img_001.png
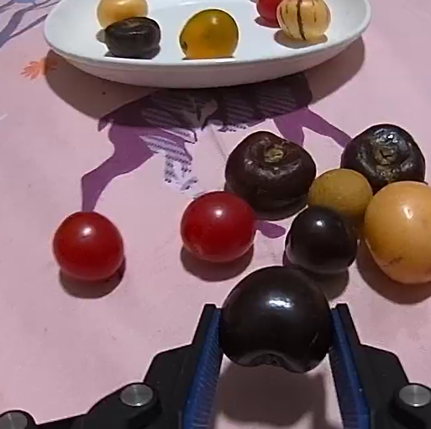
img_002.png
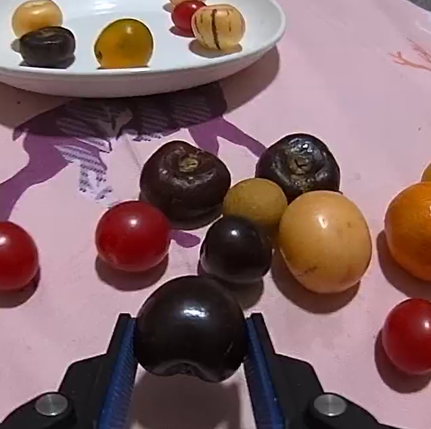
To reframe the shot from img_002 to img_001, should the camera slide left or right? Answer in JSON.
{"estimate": "left"}
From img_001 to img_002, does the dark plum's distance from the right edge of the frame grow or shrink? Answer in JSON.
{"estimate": "grow"}
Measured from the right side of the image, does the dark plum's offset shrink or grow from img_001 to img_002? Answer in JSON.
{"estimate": "grow"}
